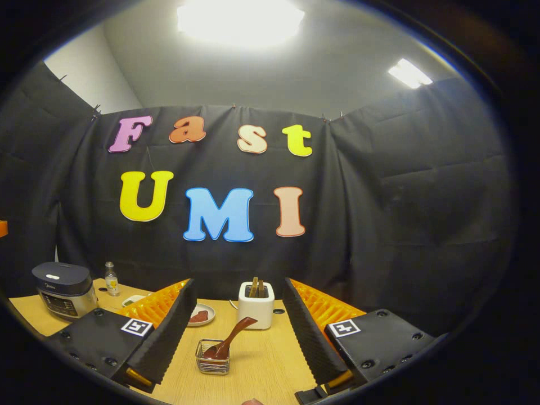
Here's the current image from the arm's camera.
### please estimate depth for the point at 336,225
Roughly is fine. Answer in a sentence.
The depth of the point at 336,225 is 103cm.

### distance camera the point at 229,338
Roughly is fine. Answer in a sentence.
The point at 229,338 sits 28cm from the camera.

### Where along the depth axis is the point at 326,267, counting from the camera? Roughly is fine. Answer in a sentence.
The distance between the lens and the point at 326,267 is 97cm.

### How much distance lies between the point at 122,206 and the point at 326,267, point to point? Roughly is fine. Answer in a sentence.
The actual distance between the point at 122,206 and the point at 326,267 is close to 125cm.

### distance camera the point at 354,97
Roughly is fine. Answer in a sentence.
The scene depth at the point at 354,97 is 196cm.

